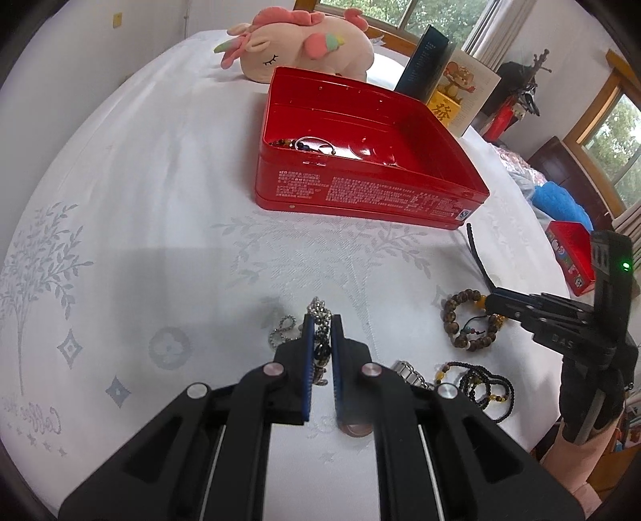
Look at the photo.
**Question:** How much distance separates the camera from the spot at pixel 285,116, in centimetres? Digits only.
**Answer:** 31.0

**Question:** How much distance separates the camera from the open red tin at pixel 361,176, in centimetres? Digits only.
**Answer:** 19.3

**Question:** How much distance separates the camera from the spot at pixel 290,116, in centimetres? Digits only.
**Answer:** 31.2

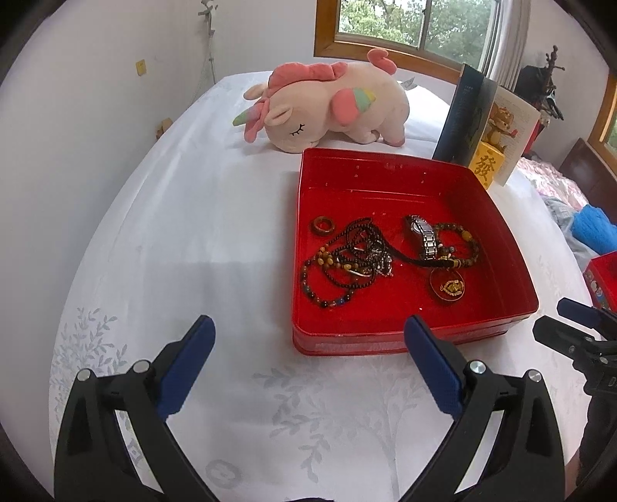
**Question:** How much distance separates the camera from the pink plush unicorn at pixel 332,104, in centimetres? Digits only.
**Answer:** 30.5

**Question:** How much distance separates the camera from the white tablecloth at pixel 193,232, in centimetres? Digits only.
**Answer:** 28.2

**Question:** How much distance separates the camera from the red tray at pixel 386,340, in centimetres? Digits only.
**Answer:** 15.7

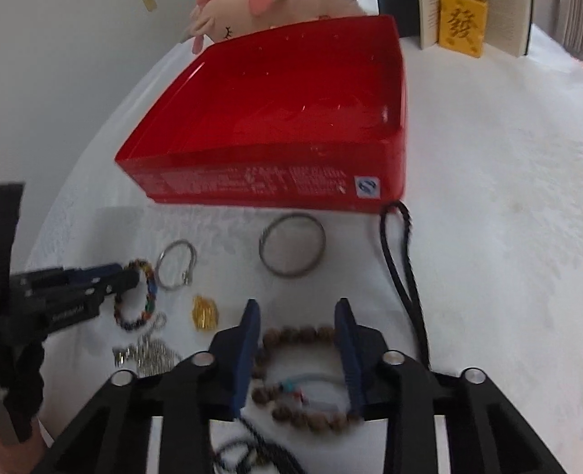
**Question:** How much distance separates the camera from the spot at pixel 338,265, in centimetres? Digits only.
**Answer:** 18.0

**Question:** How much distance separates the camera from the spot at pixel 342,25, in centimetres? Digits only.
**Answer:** 25.1

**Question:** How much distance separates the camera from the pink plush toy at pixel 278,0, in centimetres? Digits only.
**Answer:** 30.1

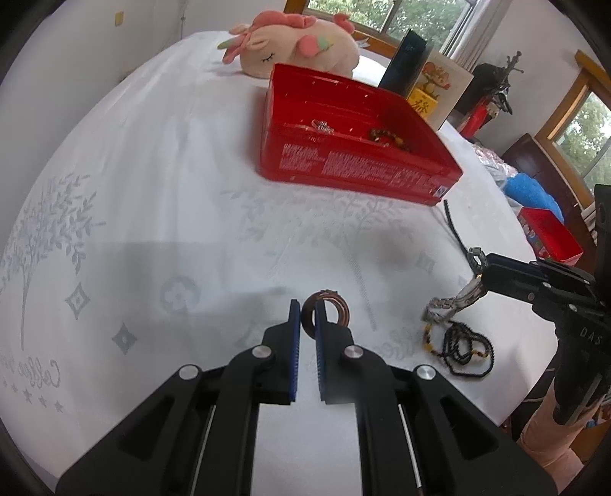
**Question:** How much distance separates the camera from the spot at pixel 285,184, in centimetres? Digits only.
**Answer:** 23.8

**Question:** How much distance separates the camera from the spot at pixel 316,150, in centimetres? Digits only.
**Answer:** 20.7

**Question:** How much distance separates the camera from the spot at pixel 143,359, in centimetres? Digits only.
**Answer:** 12.5

